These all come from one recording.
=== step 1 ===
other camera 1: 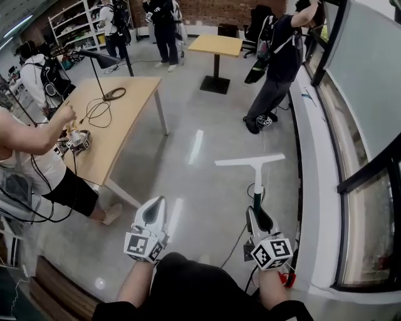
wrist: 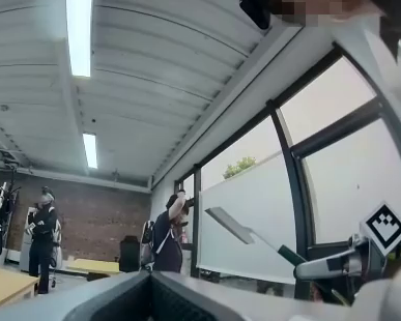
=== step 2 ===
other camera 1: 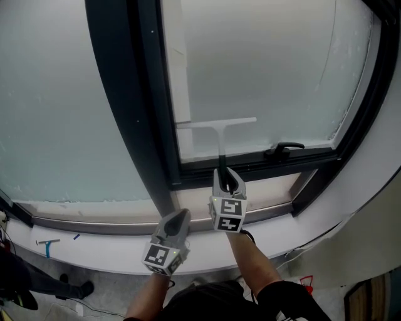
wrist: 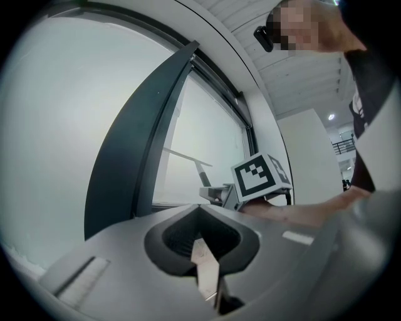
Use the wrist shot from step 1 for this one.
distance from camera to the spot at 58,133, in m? 2.05 m, roughly.
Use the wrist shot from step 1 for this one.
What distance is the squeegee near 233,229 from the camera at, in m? Its depth is about 0.30 m.
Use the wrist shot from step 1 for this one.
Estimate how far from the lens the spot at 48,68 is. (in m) Looks like 1.22 m.
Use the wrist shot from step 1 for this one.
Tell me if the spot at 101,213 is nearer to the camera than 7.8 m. Yes
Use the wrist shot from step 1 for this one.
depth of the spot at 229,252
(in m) 1.75 m.
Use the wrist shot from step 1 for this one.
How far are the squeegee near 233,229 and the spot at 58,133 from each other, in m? I get 3.10 m.
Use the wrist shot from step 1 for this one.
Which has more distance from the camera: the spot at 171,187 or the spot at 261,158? My answer is the spot at 171,187.
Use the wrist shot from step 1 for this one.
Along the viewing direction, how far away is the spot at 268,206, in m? The camera is 1.55 m from the spot at 268,206.
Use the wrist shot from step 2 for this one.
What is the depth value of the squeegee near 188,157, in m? Around 0.37 m.
